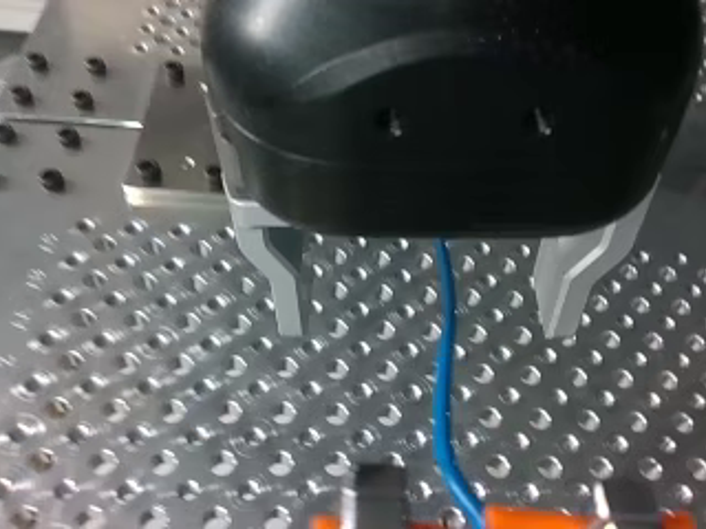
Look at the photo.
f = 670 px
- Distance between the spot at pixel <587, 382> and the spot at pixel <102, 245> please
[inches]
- It comes to 8.4 in.
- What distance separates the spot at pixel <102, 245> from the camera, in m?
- Looks like 0.296 m.
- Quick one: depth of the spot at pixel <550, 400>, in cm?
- Looks like 26.6 cm.
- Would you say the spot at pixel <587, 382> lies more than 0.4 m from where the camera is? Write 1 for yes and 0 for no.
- 0
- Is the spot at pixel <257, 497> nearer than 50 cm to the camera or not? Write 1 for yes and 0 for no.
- 1
